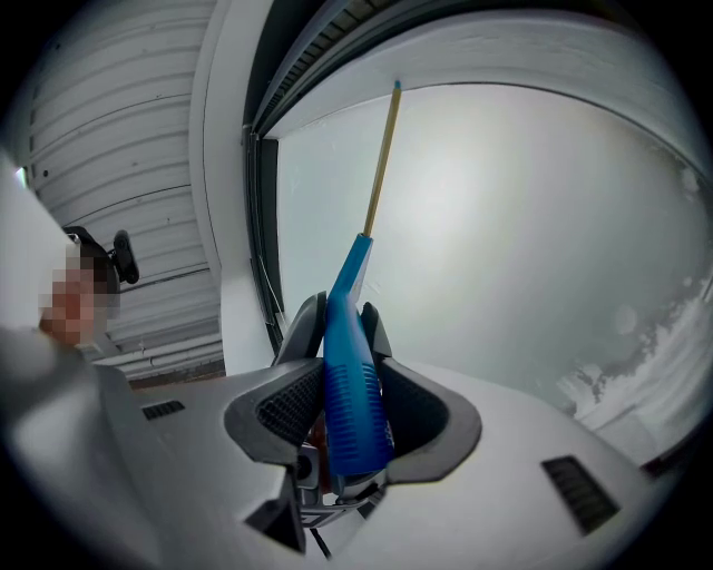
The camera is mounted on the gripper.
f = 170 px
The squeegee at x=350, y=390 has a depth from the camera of 2.9 inches.
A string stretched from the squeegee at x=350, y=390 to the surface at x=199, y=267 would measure 76.4 inches.
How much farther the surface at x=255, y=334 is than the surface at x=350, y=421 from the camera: 28.8 inches.
